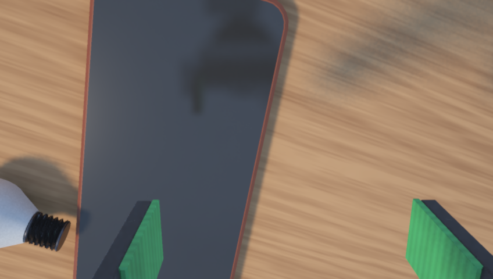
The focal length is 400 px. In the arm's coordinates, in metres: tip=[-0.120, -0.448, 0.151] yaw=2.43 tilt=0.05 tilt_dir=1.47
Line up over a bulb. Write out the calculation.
Bulb: at (28, 221)
Going straight down, the gripper lands at: (264, 137)
Offset right in the picture ≈ -0.098 m
Offset up in the picture ≈ -0.030 m
Picture right, in the arm's axes = (cos(yaw), sin(yaw)) = (cos(2.43), sin(2.43)) = (-0.757, 0.653)
Picture up, in the arm's axes = (-sin(yaw), cos(yaw)) = (-0.653, -0.757)
Move = offset right * picture right + offset up * picture up = -0.098 * (-0.757, 0.653) + (-0.030) * (-0.653, -0.757) = (0.094, -0.041) m
Target = tip + move = (-0.120, -0.448) + (0.094, -0.041) = (-0.026, -0.489) m
Distance to move = sqrt(0.094^2 + (-0.041)^2) = 0.103 m
Already lined up (within 0.02 m)? 0.103 >= 0.02, so no
